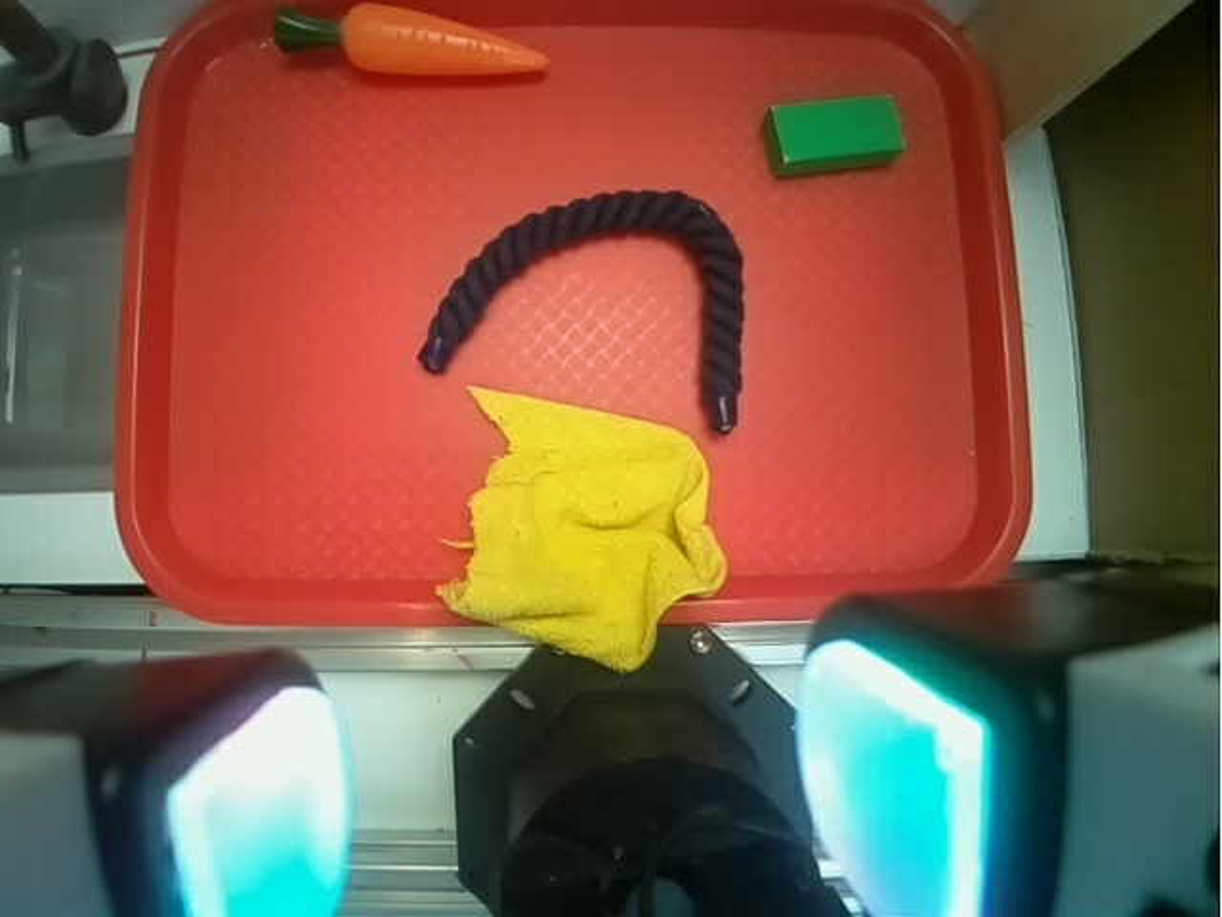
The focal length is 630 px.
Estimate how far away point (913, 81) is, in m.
0.30
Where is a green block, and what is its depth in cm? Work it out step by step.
Location: (835, 136)
Edges: (829, 99), (839, 169)
Span in the image = √((839 - 829)² + (169 - 99)²) = 71 px
Physical span ≈ 3.4 cm
Distance from the camera = focal length × physical span / span in the image = 630 × 3.4 / 71 = 30.2 cm
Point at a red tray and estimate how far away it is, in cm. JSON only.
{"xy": [153, 383], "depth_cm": 28.6}
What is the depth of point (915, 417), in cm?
29.5
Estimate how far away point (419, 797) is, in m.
0.28
